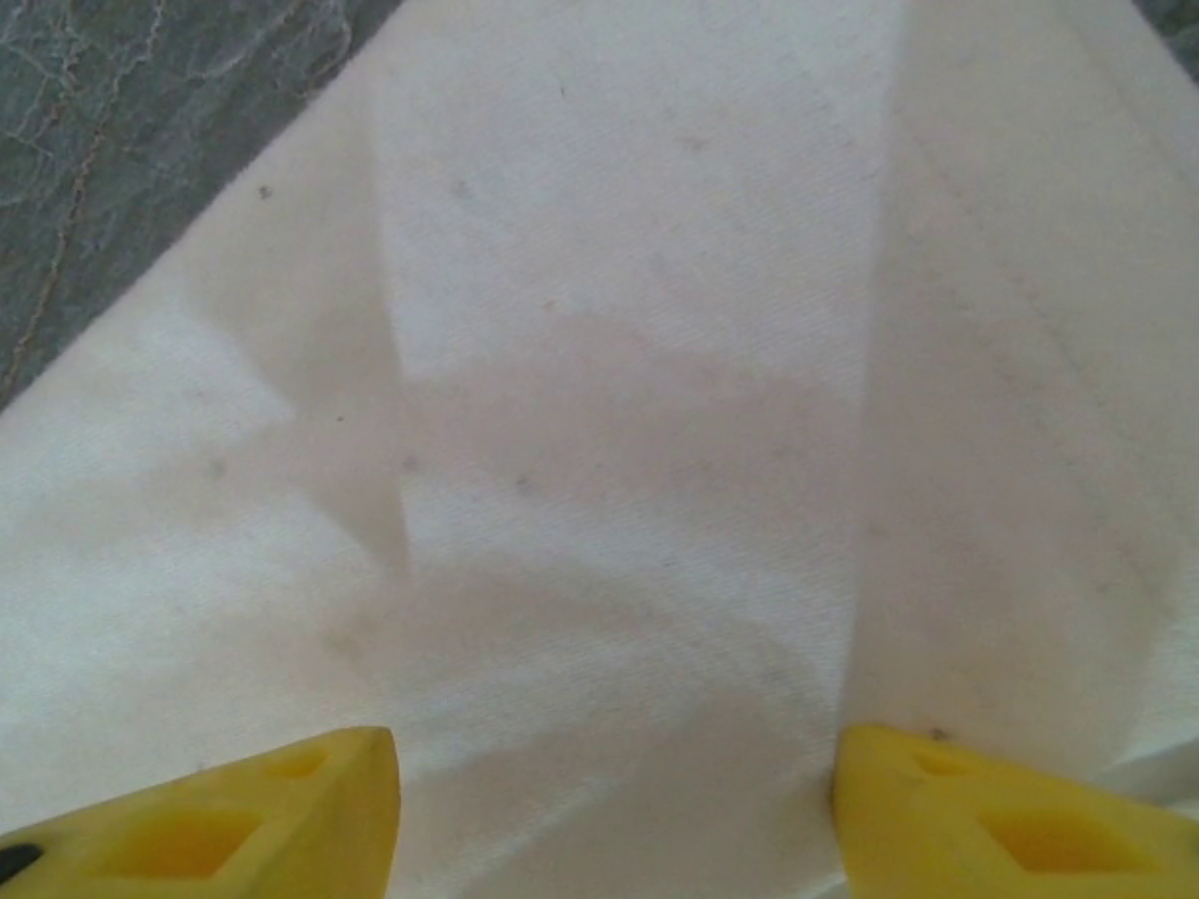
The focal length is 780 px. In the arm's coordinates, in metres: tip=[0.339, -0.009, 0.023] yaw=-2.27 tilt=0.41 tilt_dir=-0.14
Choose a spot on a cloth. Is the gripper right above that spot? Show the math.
Cloth: pixel (646, 397)
Spot straight below the gripper: (629, 734)
Gap right in the image ≈ 0.002 m
Gap up in the image ≈ 0.043 m
Image right, in the arm's axes = (cos(yaw), sin(yaw)) = (cos(-2.27), sin(-2.27)) = (-0.644, -0.765)
Image up, in the arm's axes = (-sin(yaw), cos(yaw)) = (0.765, -0.644)
Move = gap right * image right + gap up * image up = 0.002 * (-0.644, -0.765) + 0.043 * (0.765, -0.644) = (0.032, -0.029) m
New position = tip + move = (0.339, -0.009) + (0.032, -0.029) = (0.371, -0.038) m
Length of the move = sqrt(0.032^2 + (-0.029)^2) = 0.043 m
Lined up (within 0.02 m)? 0.043 >= 0.02, so no
